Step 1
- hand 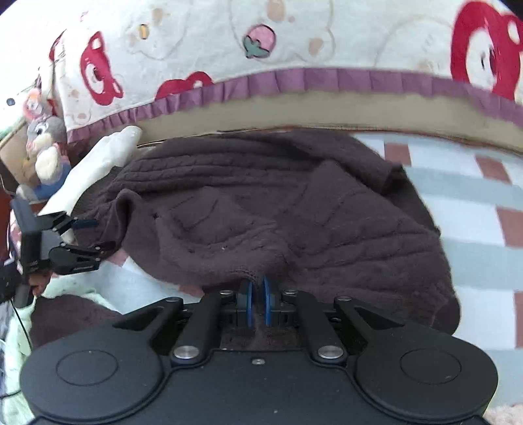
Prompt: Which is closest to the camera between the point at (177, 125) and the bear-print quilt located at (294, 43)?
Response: the bear-print quilt located at (294, 43)

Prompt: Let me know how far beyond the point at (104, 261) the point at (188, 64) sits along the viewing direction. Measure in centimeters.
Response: 7.0 cm

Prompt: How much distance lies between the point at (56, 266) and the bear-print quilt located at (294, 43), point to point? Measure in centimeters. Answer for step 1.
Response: 48.7 cm

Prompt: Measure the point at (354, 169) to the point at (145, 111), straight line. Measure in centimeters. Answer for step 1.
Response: 56.4 cm

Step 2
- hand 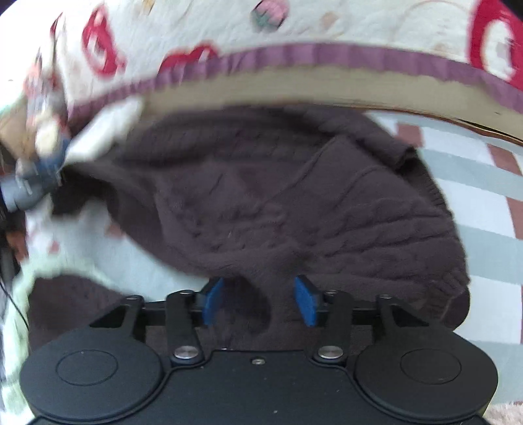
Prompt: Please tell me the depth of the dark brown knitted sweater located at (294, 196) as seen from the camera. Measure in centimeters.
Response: 25.6 cm

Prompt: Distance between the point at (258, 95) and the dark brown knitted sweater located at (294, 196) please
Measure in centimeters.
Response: 30.2 cm

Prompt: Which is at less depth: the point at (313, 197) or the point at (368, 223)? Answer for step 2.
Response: the point at (368, 223)

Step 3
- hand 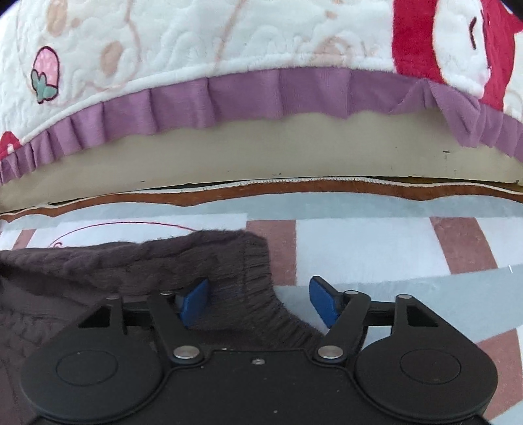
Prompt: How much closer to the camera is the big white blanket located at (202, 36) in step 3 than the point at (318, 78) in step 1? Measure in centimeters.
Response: 20.3 cm

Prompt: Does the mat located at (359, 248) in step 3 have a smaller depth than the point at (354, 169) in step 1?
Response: yes

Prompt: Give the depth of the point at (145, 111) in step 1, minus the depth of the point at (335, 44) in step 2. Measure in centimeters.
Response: 26.5 cm

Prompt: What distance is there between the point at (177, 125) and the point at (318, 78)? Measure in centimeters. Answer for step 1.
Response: 37.5 cm

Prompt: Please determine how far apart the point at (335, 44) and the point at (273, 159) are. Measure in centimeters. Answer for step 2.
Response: 22.3 cm

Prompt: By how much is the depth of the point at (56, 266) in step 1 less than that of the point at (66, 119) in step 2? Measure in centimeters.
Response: 42.9 cm

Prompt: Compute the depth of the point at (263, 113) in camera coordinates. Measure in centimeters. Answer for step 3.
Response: 19.6 cm

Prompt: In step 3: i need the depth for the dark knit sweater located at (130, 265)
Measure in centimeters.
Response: 16.2 cm

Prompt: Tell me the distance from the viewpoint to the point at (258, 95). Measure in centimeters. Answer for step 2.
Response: 44.5 cm

